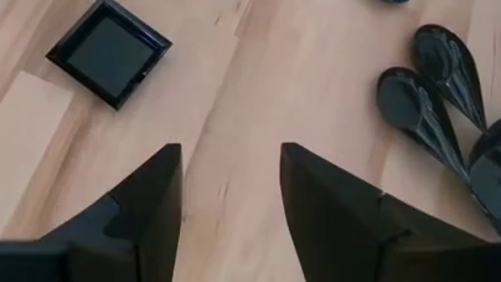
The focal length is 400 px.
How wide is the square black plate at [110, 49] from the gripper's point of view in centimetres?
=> 6.0 centimeters
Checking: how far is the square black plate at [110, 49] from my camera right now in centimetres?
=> 28.8 centimeters
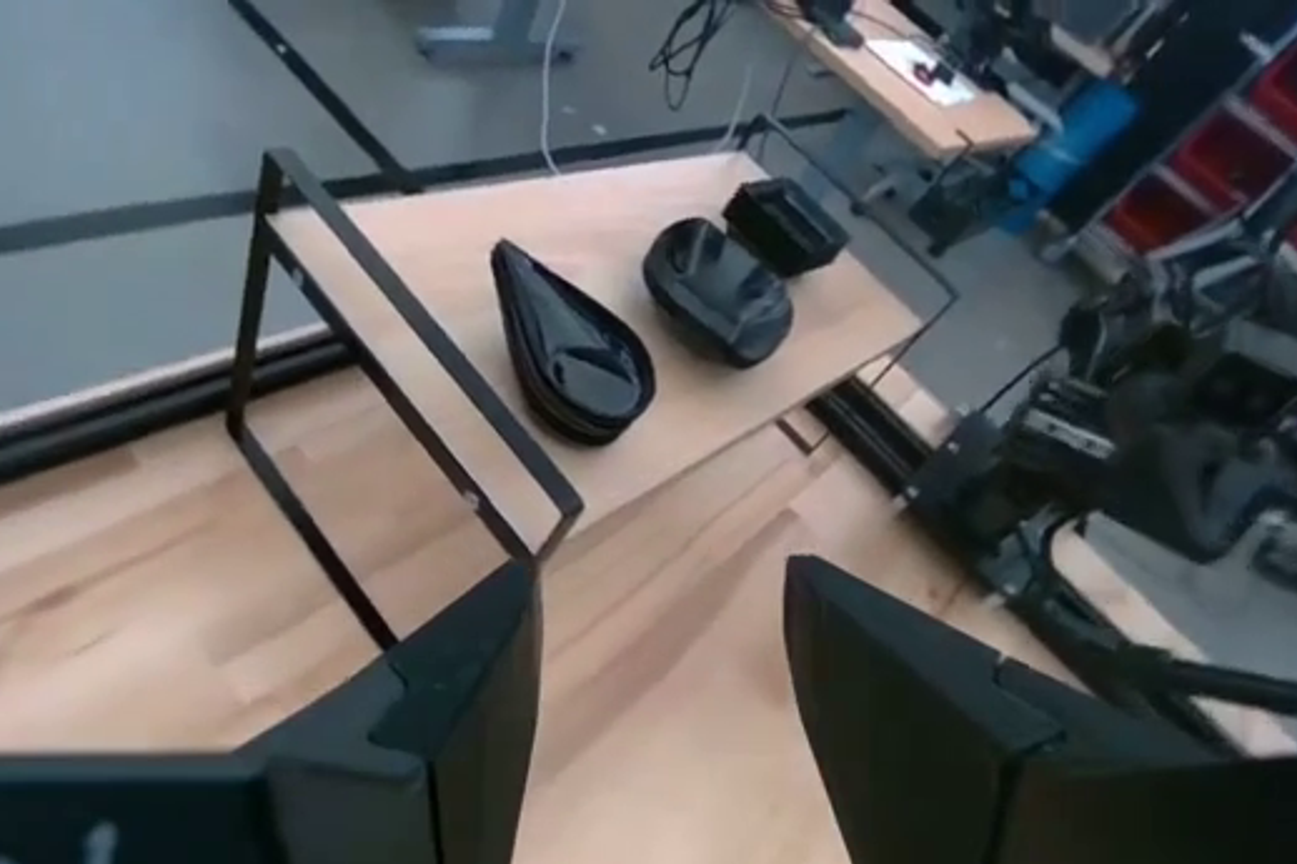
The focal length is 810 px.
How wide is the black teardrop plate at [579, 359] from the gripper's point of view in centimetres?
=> 4.8 centimeters
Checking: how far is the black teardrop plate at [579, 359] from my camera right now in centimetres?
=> 33.9 centimeters
